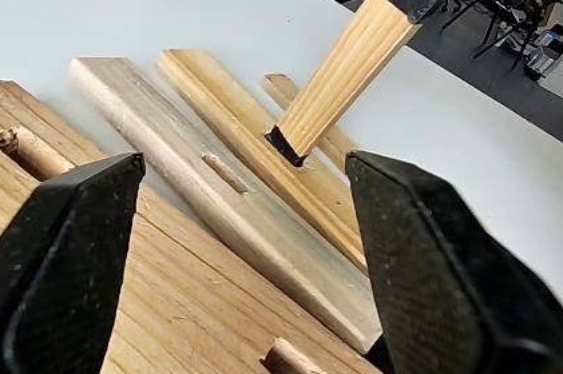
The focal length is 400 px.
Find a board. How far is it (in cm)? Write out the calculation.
Position in the image: (257, 225)
Edges: (79, 59), (378, 336)
Apparent size = sqrt((378 - 79)^2 + (336 - 59)^2) = 408 px
Actual size: about 20.8 cm
Depth = focal length * actual size / apparent size = 400 * 20.8 / 408 = 20.4 cm
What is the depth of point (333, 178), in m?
0.263
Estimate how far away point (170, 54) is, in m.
0.291
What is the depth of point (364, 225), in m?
0.090
